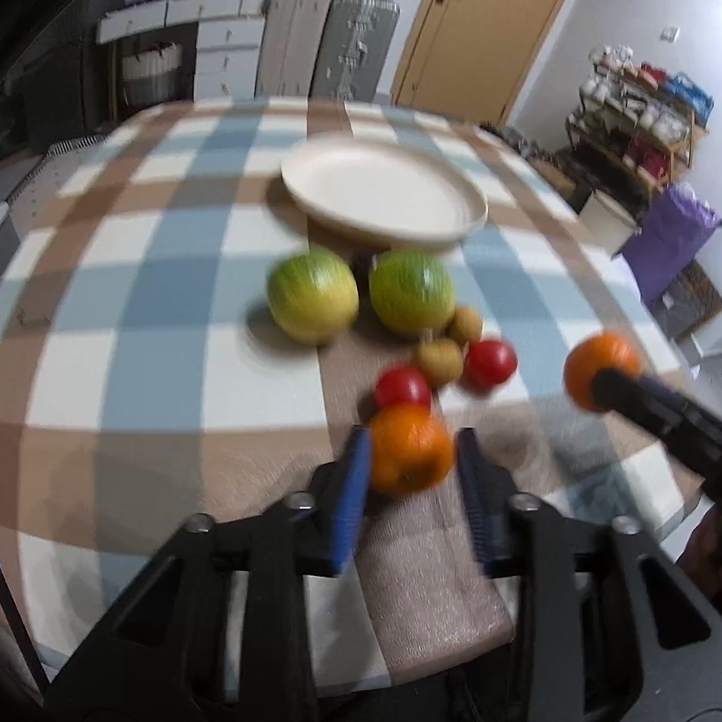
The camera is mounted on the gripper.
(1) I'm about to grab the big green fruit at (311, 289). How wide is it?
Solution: 0.046 m
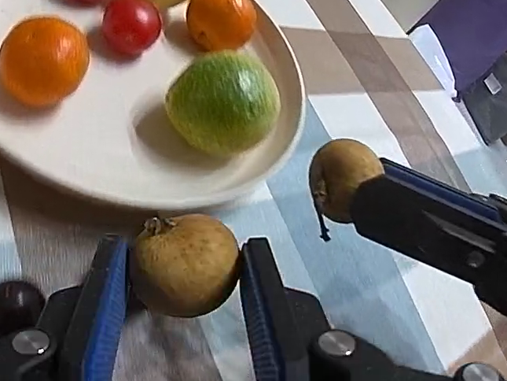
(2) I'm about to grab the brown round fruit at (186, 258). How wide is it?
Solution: 0.026 m
